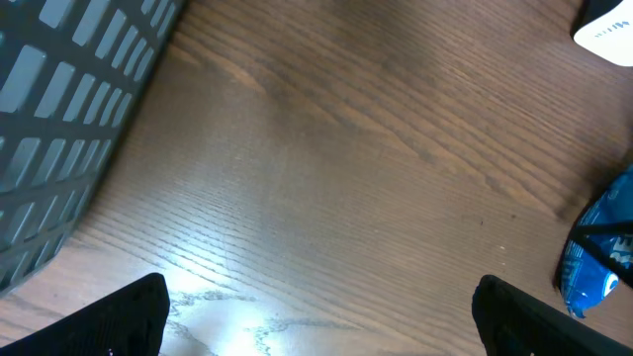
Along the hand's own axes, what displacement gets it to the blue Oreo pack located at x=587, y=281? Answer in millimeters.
right: 281 millimeters / down: 169 millimeters / forward: 180 millimeters
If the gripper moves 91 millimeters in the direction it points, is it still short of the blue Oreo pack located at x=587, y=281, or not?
yep
